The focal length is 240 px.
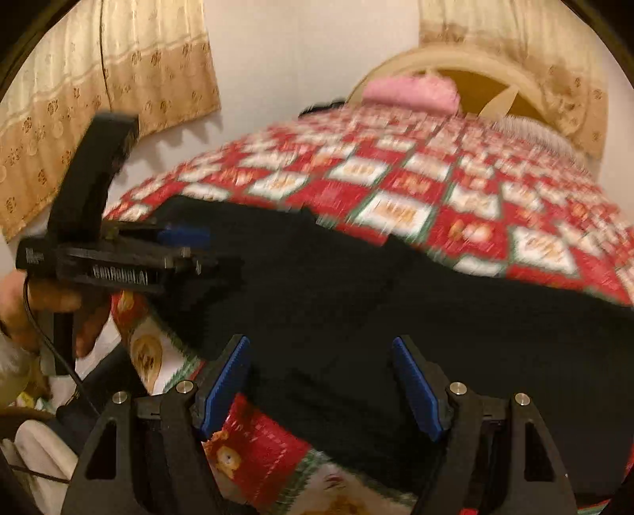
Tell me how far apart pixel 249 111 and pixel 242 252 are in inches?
68.96

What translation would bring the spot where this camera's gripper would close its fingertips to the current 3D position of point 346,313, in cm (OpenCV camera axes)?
(1.7, -0.7, 3.3)

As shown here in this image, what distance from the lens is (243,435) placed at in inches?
4.35

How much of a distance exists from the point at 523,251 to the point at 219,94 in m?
1.74

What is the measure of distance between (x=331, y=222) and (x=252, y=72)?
182.1cm

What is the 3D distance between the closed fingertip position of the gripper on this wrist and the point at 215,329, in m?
0.08

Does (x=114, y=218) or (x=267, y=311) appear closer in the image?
(x=267, y=311)

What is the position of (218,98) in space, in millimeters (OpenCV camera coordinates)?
(-621, -1058, 1140)

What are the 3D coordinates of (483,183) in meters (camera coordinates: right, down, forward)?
(0.269, -0.142, 0.317)

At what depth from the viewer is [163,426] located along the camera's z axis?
52 mm

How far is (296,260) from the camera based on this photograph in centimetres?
20.4

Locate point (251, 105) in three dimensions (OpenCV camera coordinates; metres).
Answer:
(-0.495, -1.209, 1.460)

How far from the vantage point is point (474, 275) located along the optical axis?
175mm

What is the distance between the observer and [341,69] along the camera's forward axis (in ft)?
4.66

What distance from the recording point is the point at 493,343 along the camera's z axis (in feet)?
0.40

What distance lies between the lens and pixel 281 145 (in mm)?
532

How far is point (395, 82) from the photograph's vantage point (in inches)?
39.64

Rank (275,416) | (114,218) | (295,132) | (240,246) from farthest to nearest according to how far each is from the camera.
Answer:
(295,132) → (114,218) → (240,246) → (275,416)

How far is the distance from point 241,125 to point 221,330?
1760mm

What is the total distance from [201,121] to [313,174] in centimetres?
135.7

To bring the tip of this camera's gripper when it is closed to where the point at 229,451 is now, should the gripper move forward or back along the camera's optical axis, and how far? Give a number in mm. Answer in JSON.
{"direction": "back", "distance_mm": 26}

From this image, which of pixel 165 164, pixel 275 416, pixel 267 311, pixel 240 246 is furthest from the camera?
pixel 165 164

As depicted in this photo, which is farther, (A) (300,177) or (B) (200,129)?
(B) (200,129)

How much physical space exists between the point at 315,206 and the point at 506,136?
102.7 cm

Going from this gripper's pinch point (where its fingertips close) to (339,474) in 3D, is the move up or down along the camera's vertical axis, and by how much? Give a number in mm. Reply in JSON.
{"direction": "down", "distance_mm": 66}

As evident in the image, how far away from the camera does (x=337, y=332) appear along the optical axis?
15.2 cm

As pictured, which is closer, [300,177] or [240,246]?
[240,246]
